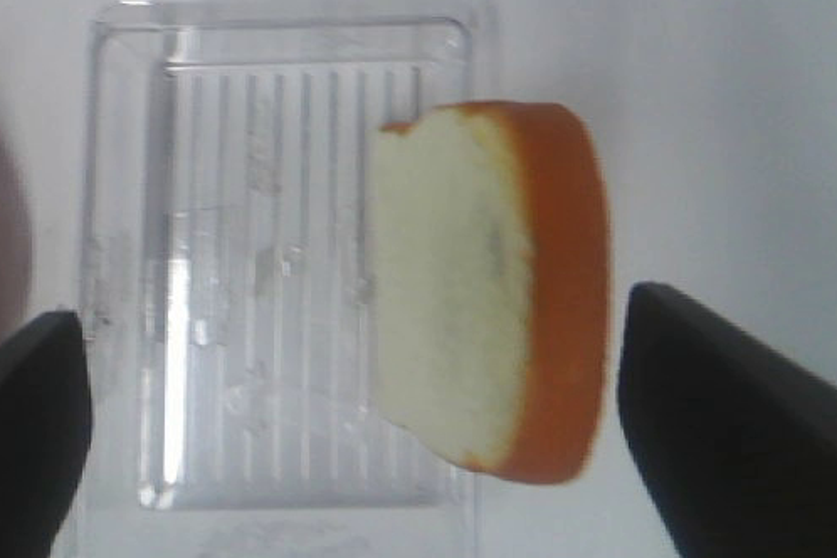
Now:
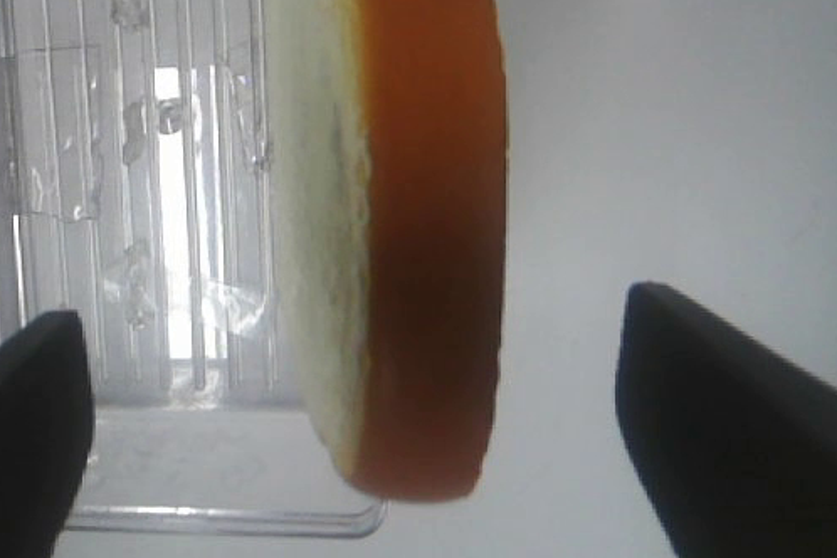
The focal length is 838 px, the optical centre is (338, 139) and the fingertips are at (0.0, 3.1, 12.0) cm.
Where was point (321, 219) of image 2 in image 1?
[472, 299]
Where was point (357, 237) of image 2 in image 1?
[517, 297]
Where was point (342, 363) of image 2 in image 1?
[497, 386]
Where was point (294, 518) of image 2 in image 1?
out of view
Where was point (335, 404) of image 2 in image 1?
[488, 418]
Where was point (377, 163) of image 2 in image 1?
[539, 247]
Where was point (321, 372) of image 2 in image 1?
[470, 404]
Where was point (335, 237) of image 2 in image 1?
[489, 307]
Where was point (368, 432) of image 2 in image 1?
[528, 419]
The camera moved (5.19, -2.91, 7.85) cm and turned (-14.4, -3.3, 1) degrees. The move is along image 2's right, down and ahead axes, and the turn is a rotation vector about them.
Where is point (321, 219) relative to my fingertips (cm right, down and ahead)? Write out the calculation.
Match in image 1: (472, 299)
Lens distortion: small
With the camera's turn undone = (472, 299) rotated by (14.4, 3.3, -1) degrees = (521, 84)
Shift in x = 521 - 321 = 200 px
Pixels from centre = 521 - 338 = 183 px
Depth = (focal length * move right - pixels from centre * move ahead) / shift = (838 * 5.19 - 183 * 7.85) / 200 = (4349.22 - 1436.55) / 200 = 2912.67 / 200 = 14.6 cm
Right of the camera = (x - centre x) * depth / focal length = (321 - 338) * 14.6 / 838 = -0.3 cm
Down from the camera = (y - centre y) * depth / focal length = (219 - 139) * 14.6 / 838 = 1.4 cm
From the fingertips = (right, down, depth) - fingertips = (-0.3, 1.4, 14.6) - (0.0, 3.1, 12.0) = (-0.3, -1.7, 2.6) cm
Would closing now pinch that exact spot? no
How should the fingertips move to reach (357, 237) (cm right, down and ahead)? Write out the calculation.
Match in image 1: (517, 297)
Lens distortion: small
With the camera's turn undone = (517, 297) rotated by (14.4, 3.3, -1) degrees = (566, 82)
Shift in x = 566 - 357 = 209 px
Pixels from centre = 566 - 338 = 228 px
Depth = (focal length * move right - pixels from centre * move ahead) / shift = (838 * 5.19 - 228 * 7.85) / 209 = (4349.22 - 1789.8) / 209 = 2559.42 / 209 = 12.2 cm
Right of the camera = (x - centre x) * depth / focal length = (357 - 338) * 12.2 / 838 = 0.3 cm
Down from the camera = (y - centre y) * depth / focal length = (237 - 139) * 12.2 / 838 = 1.4 cm
From the fingertips = (right, down, depth) - fingertips = (0.3, 1.4, 12.2) - (0.0, 3.1, 12.0) = (0.3, -1.7, 0.2) cm
Would closing now pinch that exact spot? maybe
